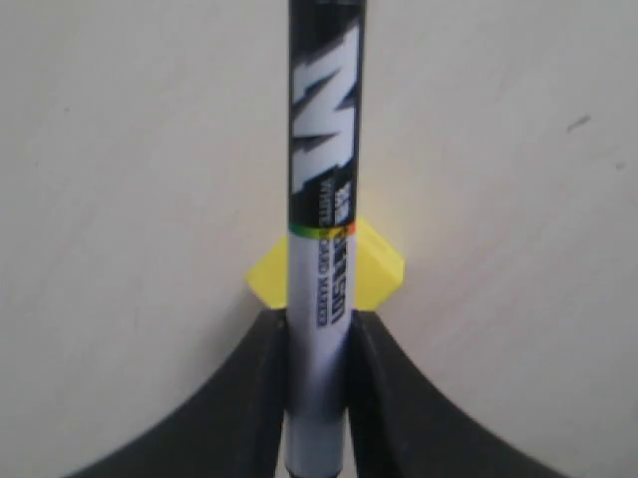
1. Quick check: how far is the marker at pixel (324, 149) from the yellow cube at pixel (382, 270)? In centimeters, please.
16.3
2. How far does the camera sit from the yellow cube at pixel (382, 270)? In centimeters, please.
24.6
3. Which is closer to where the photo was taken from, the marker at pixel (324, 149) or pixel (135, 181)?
marker at pixel (324, 149)
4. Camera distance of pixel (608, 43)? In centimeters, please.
26.1
